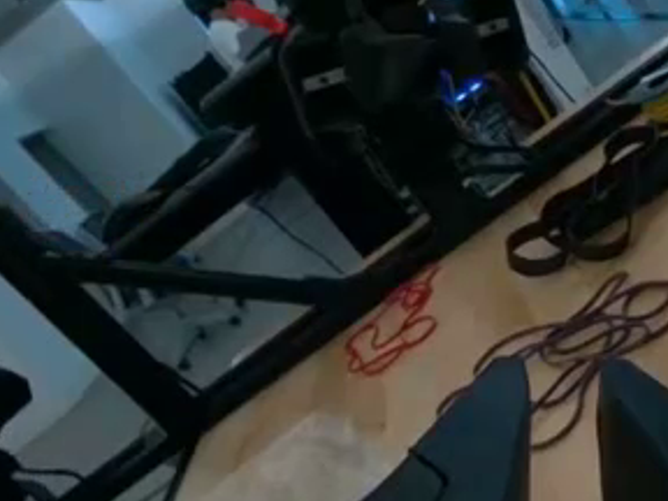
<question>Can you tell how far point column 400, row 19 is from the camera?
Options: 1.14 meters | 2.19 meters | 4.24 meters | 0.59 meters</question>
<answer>0.59 meters</answer>
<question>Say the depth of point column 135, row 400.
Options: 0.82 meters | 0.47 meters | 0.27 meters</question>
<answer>0.82 meters</answer>
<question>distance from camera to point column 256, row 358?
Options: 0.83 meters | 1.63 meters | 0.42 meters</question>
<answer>0.83 meters</answer>
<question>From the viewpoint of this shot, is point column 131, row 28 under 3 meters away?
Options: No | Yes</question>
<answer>No</answer>
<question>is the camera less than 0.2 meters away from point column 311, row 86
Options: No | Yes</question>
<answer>No</answer>
